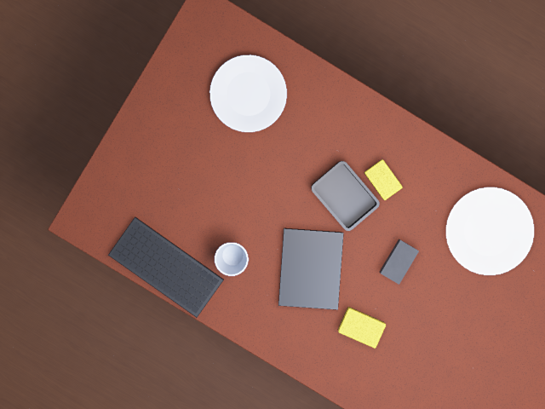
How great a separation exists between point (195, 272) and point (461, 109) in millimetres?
1175

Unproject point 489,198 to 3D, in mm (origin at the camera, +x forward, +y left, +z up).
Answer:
(3004, -597, 18)

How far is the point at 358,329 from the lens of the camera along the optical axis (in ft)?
9.83

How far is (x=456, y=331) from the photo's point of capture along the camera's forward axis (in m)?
3.04

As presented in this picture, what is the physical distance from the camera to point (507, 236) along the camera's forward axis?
3017 mm

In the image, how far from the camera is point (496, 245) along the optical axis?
9.901 ft

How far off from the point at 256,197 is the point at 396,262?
42.4cm

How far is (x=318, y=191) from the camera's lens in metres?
3.01

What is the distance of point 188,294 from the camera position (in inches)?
118.54

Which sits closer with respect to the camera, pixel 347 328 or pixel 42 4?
pixel 347 328

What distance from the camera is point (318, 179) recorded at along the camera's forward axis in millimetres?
3006

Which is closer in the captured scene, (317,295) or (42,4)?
(317,295)

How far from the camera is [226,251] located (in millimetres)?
3018

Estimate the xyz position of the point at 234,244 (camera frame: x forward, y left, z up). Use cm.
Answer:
(297.9, 10.4, -11.0)

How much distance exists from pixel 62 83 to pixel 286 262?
1.13 meters

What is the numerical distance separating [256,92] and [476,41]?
1.00 metres
